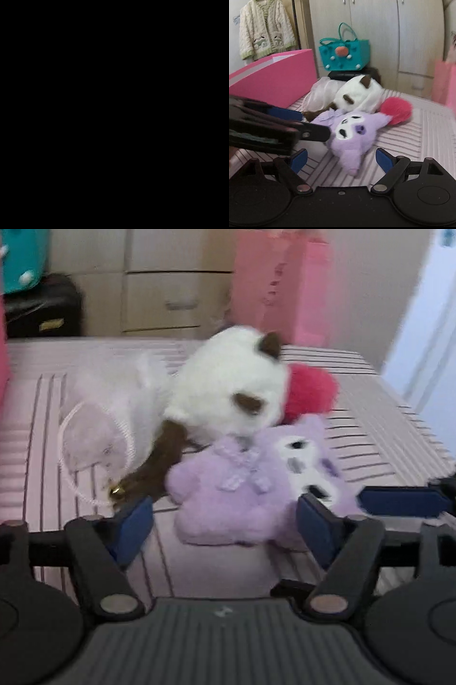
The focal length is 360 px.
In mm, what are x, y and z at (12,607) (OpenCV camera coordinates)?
(-39, 29, 53)

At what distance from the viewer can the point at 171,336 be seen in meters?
1.09

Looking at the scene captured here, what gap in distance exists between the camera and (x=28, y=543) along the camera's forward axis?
8.1cm

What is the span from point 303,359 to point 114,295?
0.77 meters

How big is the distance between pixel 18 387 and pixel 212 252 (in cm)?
89.3

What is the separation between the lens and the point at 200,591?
165mm

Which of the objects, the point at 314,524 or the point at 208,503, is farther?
the point at 208,503

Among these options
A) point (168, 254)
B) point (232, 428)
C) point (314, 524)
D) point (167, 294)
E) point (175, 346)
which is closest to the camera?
point (314, 524)

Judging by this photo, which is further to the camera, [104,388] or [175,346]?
[175,346]

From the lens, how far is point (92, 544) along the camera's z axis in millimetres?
86

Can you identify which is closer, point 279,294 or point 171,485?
point 171,485

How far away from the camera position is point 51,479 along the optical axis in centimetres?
19.0

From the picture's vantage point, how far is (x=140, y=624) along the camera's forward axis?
0.180 feet

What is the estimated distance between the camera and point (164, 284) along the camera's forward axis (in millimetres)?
949

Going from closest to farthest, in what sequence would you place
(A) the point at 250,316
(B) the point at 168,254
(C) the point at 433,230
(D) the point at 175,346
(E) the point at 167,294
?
(D) the point at 175,346, (C) the point at 433,230, (A) the point at 250,316, (B) the point at 168,254, (E) the point at 167,294

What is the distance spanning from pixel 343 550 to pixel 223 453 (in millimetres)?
108

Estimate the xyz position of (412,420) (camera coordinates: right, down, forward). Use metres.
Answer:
(0.185, -0.033, 0.323)

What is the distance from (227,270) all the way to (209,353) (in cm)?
94.1

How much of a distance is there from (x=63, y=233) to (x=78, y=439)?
0.84m

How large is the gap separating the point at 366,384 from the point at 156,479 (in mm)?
261

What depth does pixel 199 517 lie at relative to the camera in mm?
169

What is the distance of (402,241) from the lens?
460 mm

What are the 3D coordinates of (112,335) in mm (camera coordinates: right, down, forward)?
(-351, -364, 1001)
